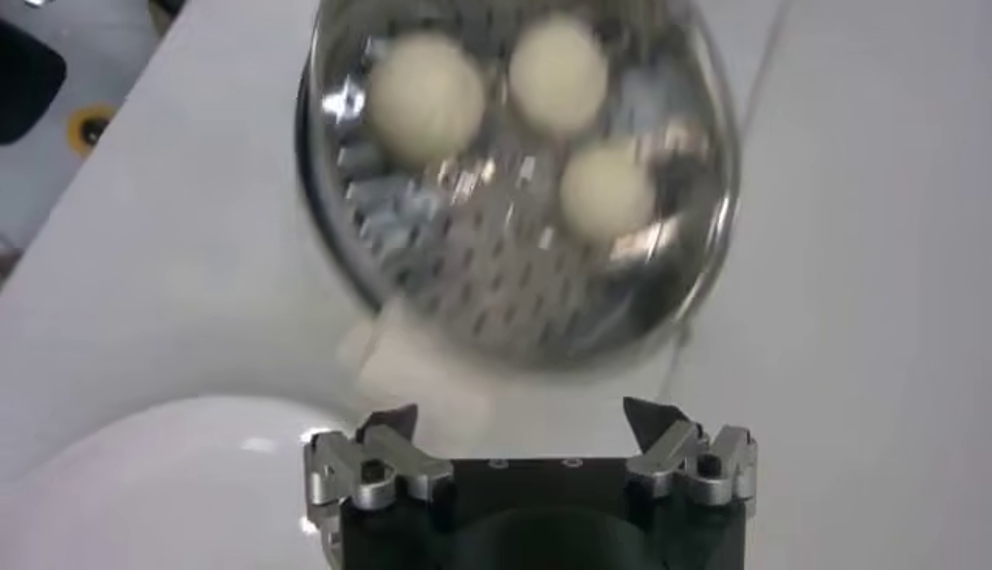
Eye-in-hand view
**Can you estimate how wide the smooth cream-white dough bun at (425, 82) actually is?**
I'd say 0.070 m.

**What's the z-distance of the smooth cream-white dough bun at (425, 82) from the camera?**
It's roughly 0.300 m from the lens.

